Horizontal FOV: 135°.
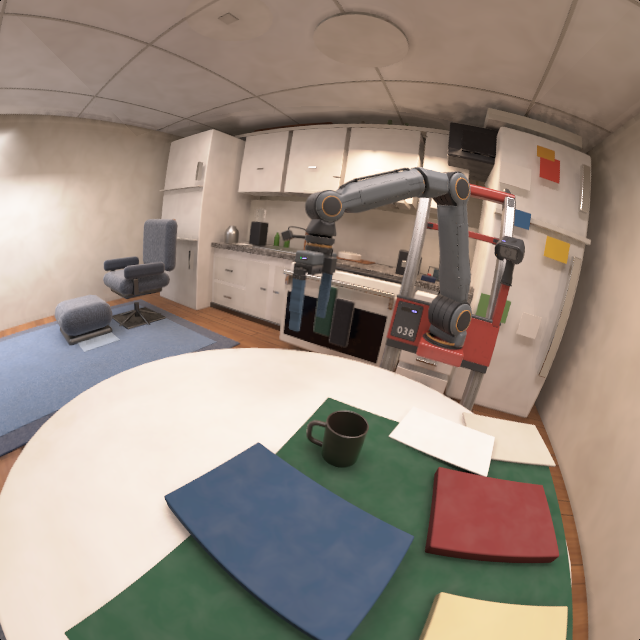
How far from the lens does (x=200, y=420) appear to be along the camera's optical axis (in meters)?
0.564

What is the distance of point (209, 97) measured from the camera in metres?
2.159

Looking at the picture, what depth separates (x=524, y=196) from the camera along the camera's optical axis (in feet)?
5.064

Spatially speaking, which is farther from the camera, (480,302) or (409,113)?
(409,113)

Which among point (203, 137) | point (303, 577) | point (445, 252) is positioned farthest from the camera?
point (203, 137)

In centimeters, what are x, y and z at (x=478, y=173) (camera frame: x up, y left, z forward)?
(146.7, -158.8, 213.0)

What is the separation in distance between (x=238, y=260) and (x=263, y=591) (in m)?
3.381

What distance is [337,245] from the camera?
3358 mm

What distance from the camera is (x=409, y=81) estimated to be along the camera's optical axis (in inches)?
62.40

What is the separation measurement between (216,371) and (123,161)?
159.86 inches

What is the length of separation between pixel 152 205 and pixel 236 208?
149.5 cm

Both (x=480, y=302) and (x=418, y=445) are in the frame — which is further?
(x=480, y=302)

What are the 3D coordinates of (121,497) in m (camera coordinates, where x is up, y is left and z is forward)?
(-0.310, 0.347, 0.313)

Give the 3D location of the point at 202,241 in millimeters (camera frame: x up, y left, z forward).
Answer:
(1018, 1523, 3206)

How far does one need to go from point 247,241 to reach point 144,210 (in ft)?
5.914

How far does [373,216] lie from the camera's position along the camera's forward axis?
306.6cm

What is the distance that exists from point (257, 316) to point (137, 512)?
3.091 meters

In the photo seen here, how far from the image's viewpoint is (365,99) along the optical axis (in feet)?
6.894

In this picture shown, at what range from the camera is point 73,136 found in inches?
74.53

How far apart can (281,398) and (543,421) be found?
2.577m

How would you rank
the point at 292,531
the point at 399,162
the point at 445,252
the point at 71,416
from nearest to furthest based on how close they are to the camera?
the point at 292,531, the point at 71,416, the point at 445,252, the point at 399,162

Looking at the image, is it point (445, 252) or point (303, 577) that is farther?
point (445, 252)

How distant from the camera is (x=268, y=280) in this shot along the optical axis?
10.279 feet
